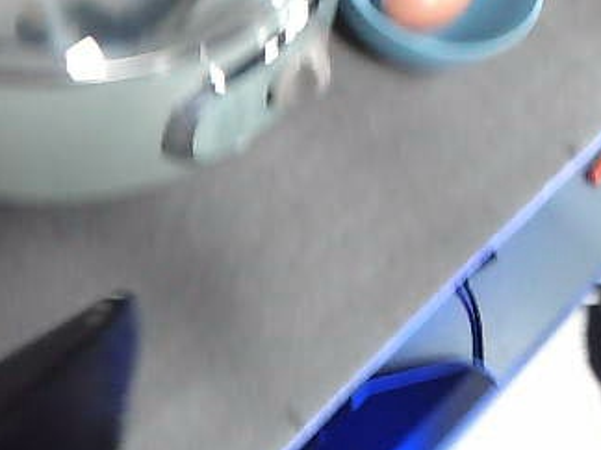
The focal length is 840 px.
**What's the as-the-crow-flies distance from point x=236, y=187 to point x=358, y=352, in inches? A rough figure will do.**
Somewhere around 4 inches.

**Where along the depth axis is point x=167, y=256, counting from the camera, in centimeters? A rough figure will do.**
It's 41 centimeters away.

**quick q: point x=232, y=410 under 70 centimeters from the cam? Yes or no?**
Yes.

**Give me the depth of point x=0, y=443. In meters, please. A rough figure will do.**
0.10 meters or so.

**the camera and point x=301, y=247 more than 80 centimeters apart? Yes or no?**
No.

